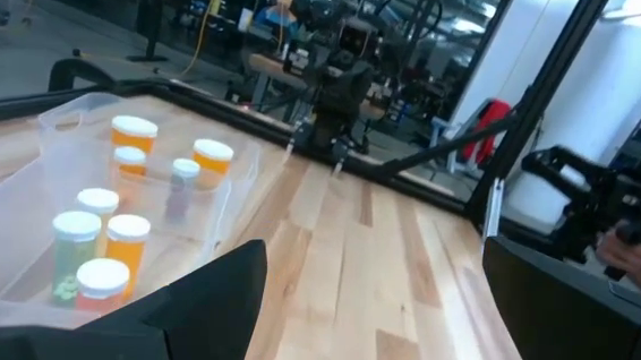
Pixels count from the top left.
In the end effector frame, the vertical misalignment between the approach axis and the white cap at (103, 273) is 6.6 cm down.
